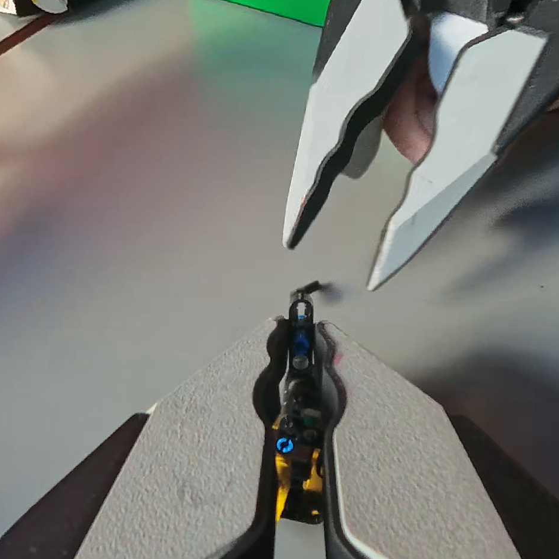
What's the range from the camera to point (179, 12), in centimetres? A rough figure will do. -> 49
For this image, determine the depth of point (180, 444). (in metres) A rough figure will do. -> 0.08
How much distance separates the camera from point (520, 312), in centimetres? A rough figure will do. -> 22
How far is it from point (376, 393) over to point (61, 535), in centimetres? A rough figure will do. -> 6
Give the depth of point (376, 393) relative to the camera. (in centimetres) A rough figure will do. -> 10
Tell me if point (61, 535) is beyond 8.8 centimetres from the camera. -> no
